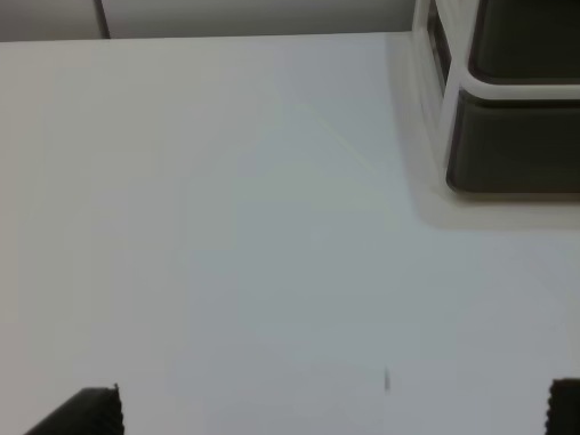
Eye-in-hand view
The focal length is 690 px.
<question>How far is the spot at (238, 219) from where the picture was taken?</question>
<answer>0.500 m.</answer>
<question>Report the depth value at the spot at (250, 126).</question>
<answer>0.571 m.</answer>
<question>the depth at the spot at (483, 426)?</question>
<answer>0.385 m.</answer>
